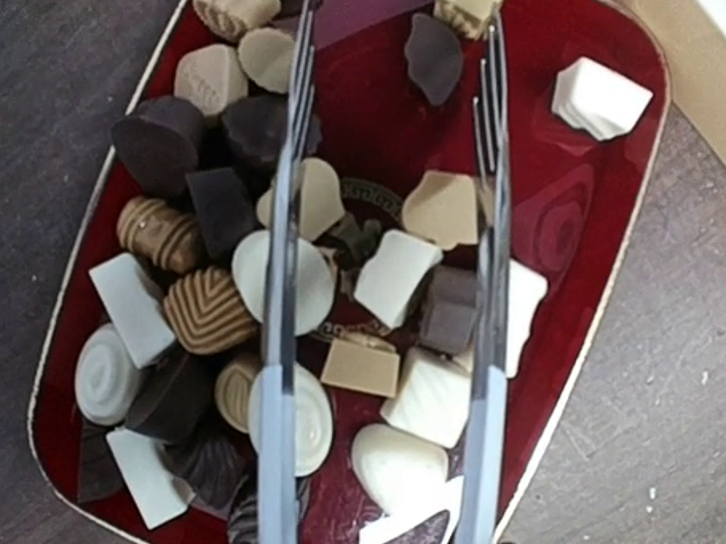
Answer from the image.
- How far is the chocolate at pixel (402, 276) from where the picture was taken (cm)? A rough figure will do. Answer in a sentence.
- I'd say 15 centimetres.
- Quick sanity check: the red tray at pixel (595, 181) more than 30 centimetres out from the camera?
- No
- Estimate how far from the lens the spot at (327, 82) is. Report lengths in cm. A rough figure will do. Tell me briefly.
- Depth: 18 centimetres.
- How far is the spot at (102, 48) from where the picture was taken (cm)? A rough figure will do. Answer in a sentence.
- The spot at (102, 48) sits about 18 centimetres away.
- I want to know how far the red tray at pixel (595, 181) is from the chocolate at pixel (402, 276). Report lengths in cm. A rough figure will do. Tell me briefly.
- 8 centimetres
- please estimate depth for the spot at (688, 482)
Report lengths in cm. A rough figure will do. Tell me briefly.
- 18 centimetres.
